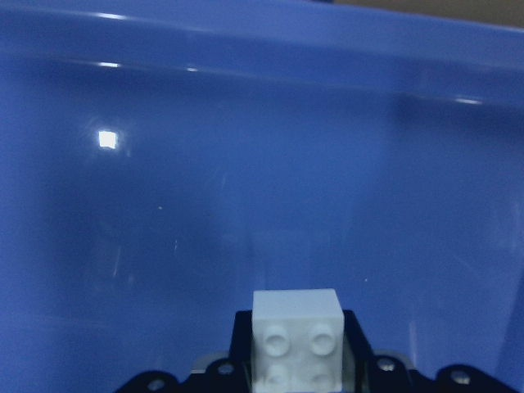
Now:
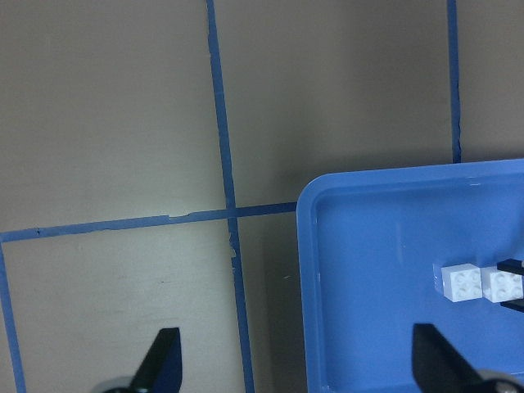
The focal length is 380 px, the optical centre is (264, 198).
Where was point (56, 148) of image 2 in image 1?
out of view
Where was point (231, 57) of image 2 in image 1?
out of view
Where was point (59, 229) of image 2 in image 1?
out of view
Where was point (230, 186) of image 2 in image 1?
out of view
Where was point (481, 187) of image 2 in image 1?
[378, 102]
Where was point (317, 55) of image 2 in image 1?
out of view
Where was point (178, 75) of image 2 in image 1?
out of view
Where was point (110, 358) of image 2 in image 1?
out of view
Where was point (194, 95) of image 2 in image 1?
out of view
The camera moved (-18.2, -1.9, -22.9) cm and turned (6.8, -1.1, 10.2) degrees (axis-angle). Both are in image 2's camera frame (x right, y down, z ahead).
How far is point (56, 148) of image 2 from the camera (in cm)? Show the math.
Same point in image 1: out of view, so can't triangulate
Estimated depth ≈ 37.4 cm
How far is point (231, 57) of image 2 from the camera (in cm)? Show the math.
Same point in image 1: out of view, so can't triangulate
Estimated depth ≈ 37.5 cm
